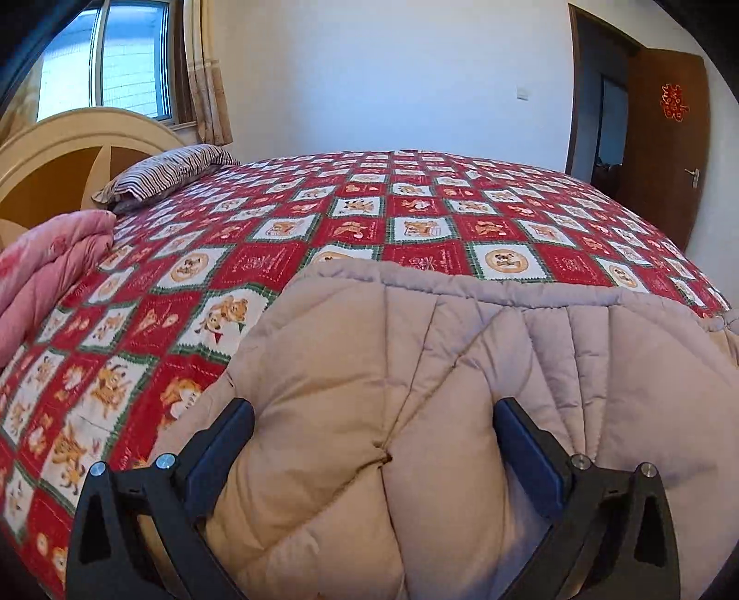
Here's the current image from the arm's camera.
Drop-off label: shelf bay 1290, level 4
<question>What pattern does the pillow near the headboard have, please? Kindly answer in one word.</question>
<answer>Striped</answer>
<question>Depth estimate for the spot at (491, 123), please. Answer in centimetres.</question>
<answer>~151.0 centimeters</answer>
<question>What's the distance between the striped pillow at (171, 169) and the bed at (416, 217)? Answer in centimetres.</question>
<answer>~96.7 centimeters</answer>
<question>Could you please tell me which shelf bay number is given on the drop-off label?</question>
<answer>The drop-off label gives shelf bay 1290.</answer>
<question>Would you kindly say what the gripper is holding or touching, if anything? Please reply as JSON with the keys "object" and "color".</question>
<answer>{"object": "quilted padded fabric item", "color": "beige"}</answer>
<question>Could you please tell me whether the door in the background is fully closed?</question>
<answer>No, it is open.</answer>
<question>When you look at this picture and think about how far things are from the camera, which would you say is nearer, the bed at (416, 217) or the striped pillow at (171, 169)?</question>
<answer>the bed</answer>
